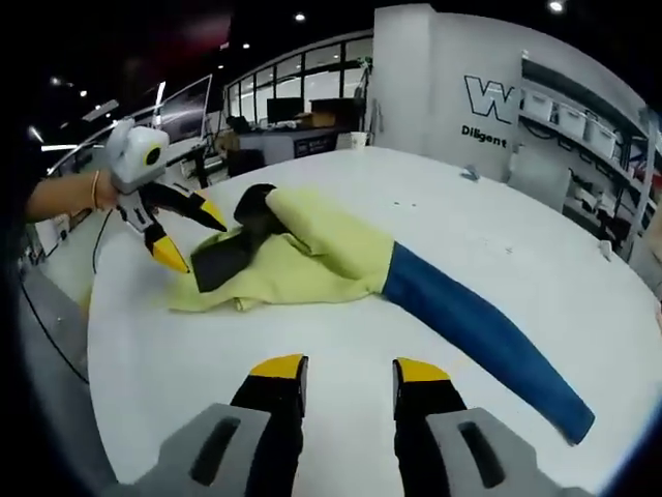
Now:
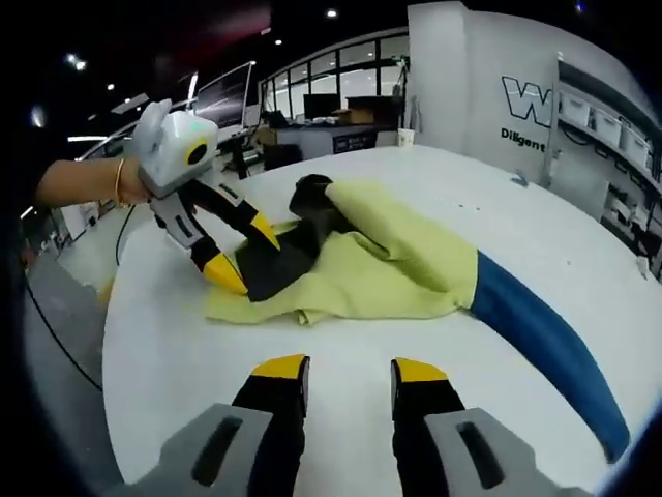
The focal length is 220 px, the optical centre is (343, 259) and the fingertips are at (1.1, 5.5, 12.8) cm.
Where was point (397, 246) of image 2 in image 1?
[317, 243]
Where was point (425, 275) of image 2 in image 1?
[341, 266]
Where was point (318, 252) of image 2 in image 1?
[254, 252]
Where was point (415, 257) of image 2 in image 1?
[332, 251]
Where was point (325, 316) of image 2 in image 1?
[256, 302]
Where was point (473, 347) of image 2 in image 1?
[382, 325]
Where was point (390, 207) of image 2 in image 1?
[318, 210]
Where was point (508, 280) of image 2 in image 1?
[420, 265]
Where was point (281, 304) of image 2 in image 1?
[223, 294]
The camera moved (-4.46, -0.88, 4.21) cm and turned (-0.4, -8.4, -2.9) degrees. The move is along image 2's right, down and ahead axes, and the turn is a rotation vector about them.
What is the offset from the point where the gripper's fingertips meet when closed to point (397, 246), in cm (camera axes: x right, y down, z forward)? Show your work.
Match in image 1: (317, 243)
Lens distortion: small
Corrected for the turn = (317, 243) rotated by (0.4, 8.4, 2.9) degrees = (350, 241)
Shift in x = 350 − 397 = -47 px
Pixels from centre = 350 − 343 = 7 px
Depth = (focal length × move right − pixels from centre × move ahead) / shift = (220 × (-4.46) − 7 × 4.21) / (-47) = (-981.2 − 29.47) / (-47) = -1010.67 / (-47) = 21.5 cm
Right of the camera ≈ 5.5 cm
Down from the camera ≈ -1.3 cm
Offset = (right, down, depth) − fingertips = (5.5, -1.3, 21.5) − (1.1, 5.5, 12.8) = (4.4, -6.8, 8.7) cm
Between the fingers? no
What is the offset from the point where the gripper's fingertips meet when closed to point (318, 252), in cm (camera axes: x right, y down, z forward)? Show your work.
Match in image 1: (254, 252)
Lens distortion: too large to triangulate
Depth ≈ 23.9 cm
Right of the camera = (x − centre x) × depth / focal length = (318 − 343) × 23.9 / 220 = -2.7 cm
Down from the camera = (y − centre y) × depth / focal length = (252 − 259) × 23.9 / 220 = -0.8 cm
Offset = (right, down, depth) − fingertips = (-2.7, -0.8, 23.9) − (1.1, 5.5, 12.8) = (-3.8, -6.3, 11.1) cm
Between the fingers? no
